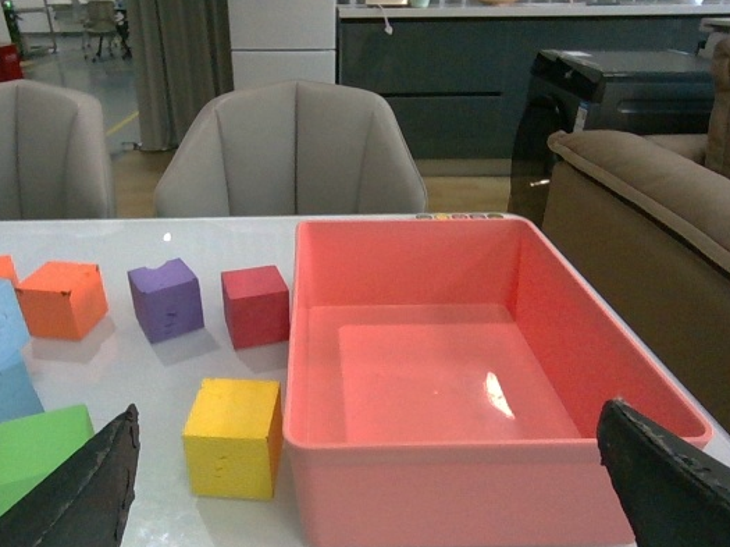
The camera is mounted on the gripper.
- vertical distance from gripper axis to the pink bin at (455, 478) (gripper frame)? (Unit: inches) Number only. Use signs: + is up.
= -7.2
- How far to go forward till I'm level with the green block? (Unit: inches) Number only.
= 7.1
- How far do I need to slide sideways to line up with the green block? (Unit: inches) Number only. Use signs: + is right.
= -7.1
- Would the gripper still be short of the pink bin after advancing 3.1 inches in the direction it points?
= Yep
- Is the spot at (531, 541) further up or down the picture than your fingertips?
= Down
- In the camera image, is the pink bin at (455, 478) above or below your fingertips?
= Below
